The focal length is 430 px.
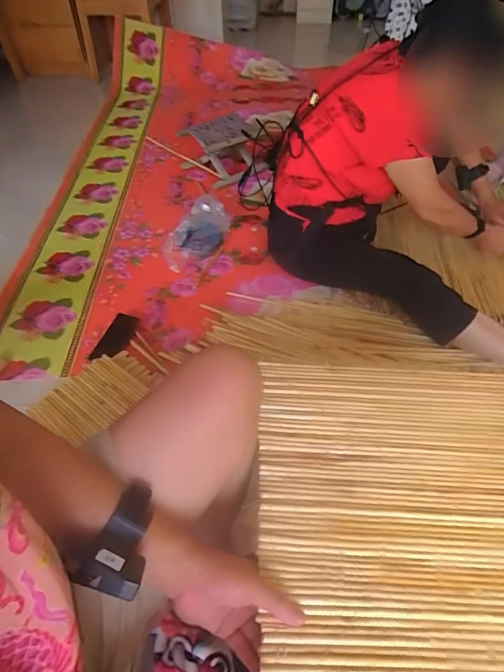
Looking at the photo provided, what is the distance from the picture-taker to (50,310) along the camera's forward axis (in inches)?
47.64

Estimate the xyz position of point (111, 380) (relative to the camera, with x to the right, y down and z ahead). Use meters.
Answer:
(-0.336, 0.106, 1.022)

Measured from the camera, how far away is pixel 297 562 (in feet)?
1.510

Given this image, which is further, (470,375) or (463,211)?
(463,211)

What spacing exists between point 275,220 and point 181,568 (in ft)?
3.350

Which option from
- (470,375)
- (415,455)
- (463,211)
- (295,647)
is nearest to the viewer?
(295,647)

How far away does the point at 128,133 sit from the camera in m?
1.970

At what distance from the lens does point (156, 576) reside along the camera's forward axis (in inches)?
16.16

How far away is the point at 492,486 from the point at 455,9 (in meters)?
1.015

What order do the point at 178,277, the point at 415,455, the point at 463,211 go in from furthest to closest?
the point at 178,277, the point at 463,211, the point at 415,455

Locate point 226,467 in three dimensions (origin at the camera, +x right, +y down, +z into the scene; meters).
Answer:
(-0.028, 0.148, 0.481)

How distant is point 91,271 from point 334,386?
973 millimetres

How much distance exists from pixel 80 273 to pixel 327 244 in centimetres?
75.5

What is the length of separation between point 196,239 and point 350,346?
612 millimetres

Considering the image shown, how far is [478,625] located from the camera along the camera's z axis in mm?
431

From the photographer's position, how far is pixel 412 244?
139.2cm

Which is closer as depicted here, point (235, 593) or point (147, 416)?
point (235, 593)

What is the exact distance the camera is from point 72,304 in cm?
124.1

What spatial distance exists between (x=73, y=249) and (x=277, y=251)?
0.665m

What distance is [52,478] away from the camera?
1.289ft

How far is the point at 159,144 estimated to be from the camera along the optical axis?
1868 mm

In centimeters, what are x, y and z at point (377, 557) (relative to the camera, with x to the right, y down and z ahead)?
(13.7, 24.2, 46.9)

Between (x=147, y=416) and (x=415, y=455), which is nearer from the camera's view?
(x=147, y=416)
